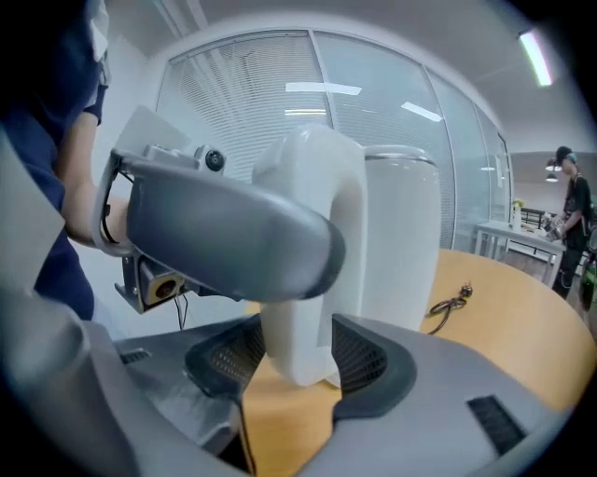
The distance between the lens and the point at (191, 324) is 73cm.
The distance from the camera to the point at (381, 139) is 67cm.
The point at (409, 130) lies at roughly 66cm from the camera.
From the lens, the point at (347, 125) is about 64cm away.
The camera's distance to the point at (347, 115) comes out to 63cm.
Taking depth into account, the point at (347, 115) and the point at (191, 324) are 163cm apart.
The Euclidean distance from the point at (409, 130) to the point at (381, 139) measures 28cm.
